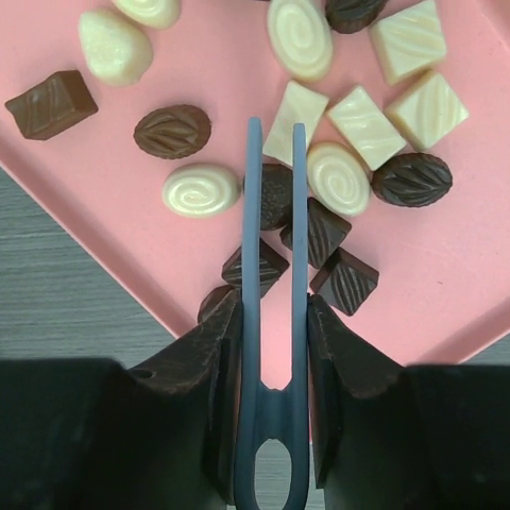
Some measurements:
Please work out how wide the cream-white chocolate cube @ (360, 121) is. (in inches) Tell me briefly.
Looks like 0.7 inches.
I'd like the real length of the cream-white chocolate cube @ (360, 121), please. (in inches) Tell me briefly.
It's 1.2 inches long.
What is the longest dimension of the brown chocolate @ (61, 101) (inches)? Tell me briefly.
Somewhere around 1.4 inches.
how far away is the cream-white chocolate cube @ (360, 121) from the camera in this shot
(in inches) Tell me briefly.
The depth is 7.0 inches.
